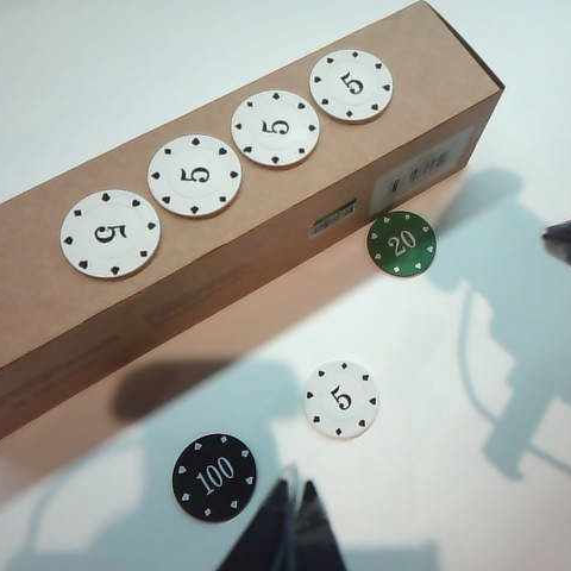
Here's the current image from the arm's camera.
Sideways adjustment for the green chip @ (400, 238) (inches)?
right by 1.5

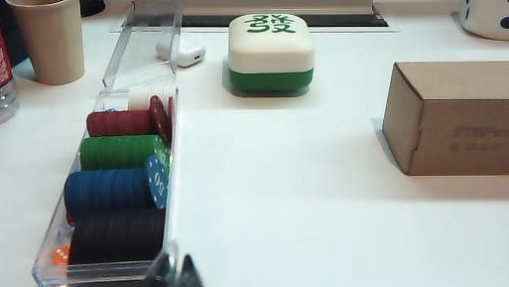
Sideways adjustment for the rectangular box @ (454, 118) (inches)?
right by 7.0

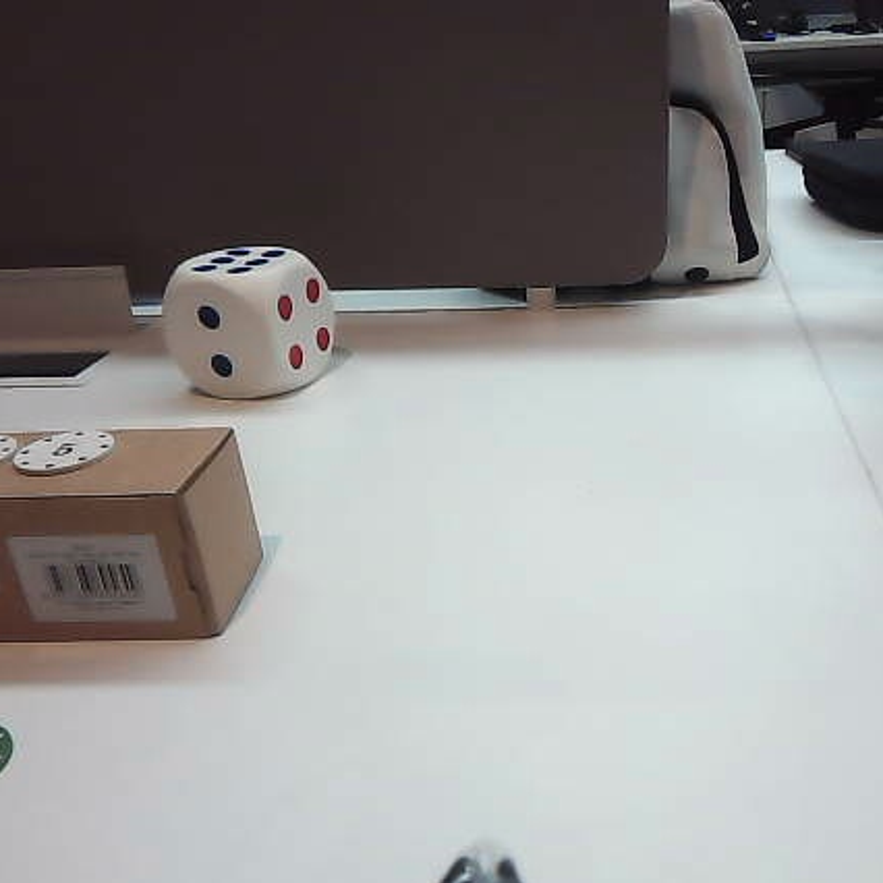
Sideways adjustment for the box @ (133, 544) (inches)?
left by 6.6

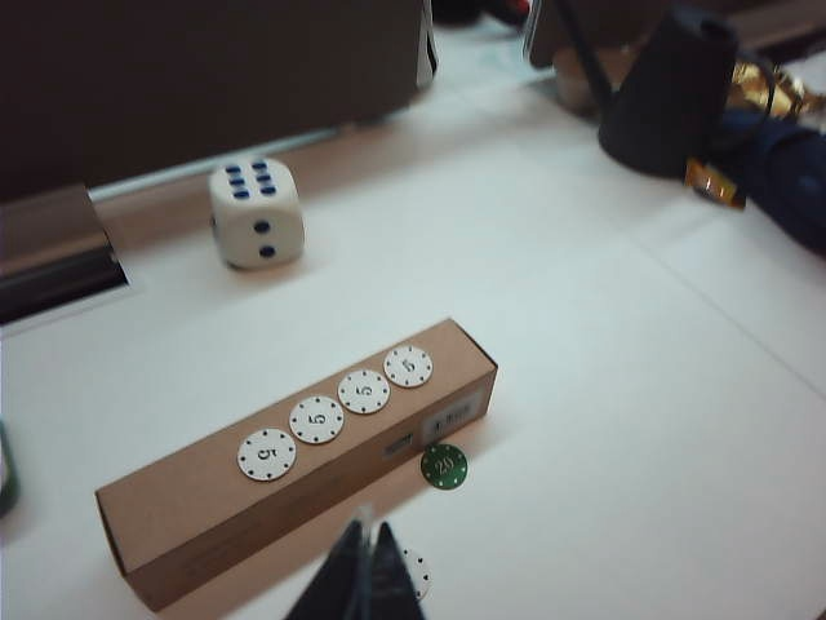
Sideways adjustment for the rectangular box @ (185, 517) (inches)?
left by 5.7

